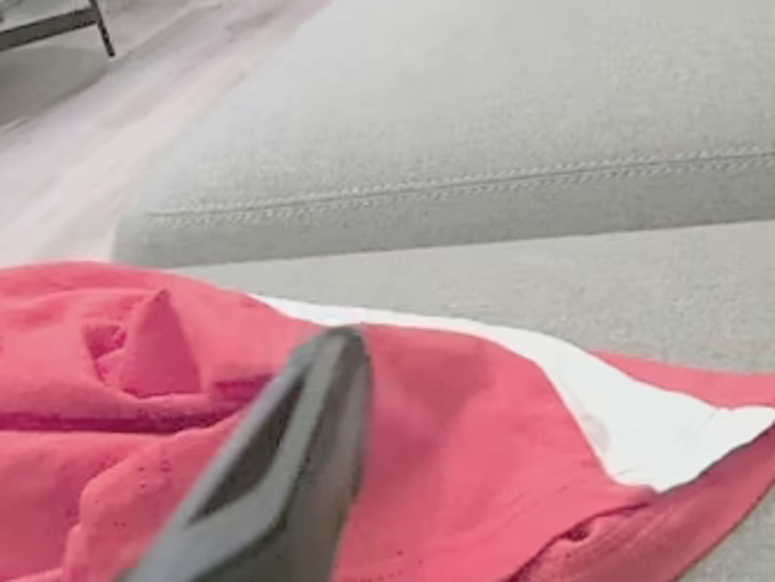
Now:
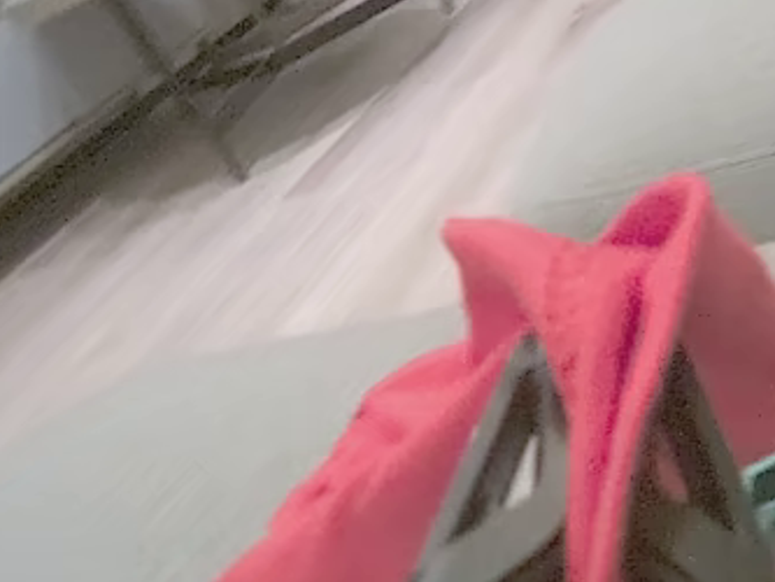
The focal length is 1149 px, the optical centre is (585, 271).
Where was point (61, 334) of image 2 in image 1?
out of view
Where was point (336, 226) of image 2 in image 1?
out of view
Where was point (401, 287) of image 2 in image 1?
hidden
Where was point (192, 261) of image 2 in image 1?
out of view
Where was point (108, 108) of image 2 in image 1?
out of view
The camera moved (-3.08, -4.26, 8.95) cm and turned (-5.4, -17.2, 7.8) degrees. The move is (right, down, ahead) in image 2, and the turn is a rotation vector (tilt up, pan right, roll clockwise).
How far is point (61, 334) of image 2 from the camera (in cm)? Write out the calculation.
Same point in image 1: out of view, so can't triangulate
Depth by eye ≈ 190.4 cm
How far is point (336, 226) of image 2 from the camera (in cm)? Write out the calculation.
Same point in image 1: out of view, so can't triangulate
Depth by eye ≈ 175.4 cm
